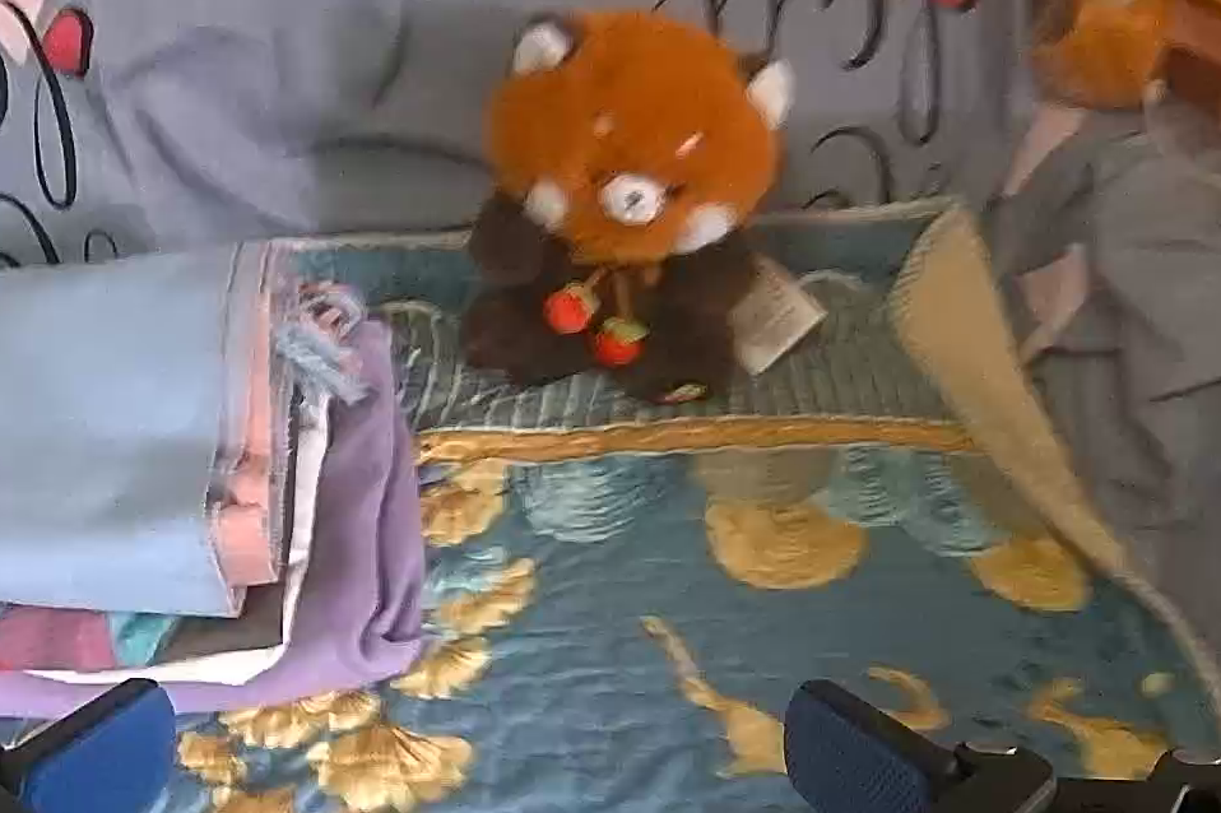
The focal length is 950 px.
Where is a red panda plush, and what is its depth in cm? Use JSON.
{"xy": [634, 134], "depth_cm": 43.3}
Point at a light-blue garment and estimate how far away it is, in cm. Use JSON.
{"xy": [18, 433], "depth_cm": 38.4}
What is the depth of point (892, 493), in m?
0.502
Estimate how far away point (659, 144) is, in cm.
43.3
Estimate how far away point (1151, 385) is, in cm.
43.4
